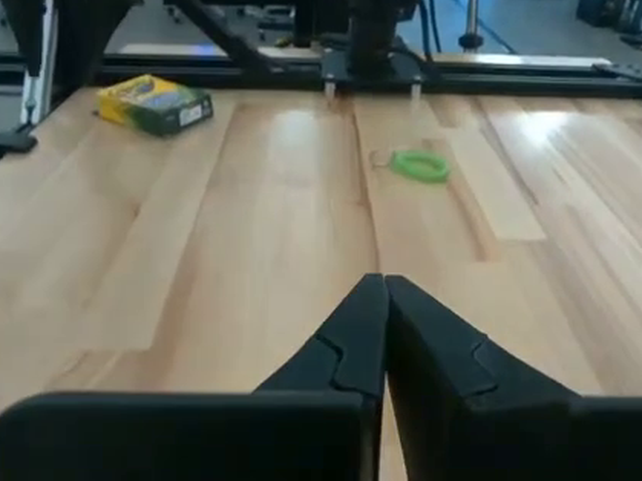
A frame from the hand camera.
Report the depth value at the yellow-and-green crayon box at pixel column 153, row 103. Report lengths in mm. That's 506 millimeters.
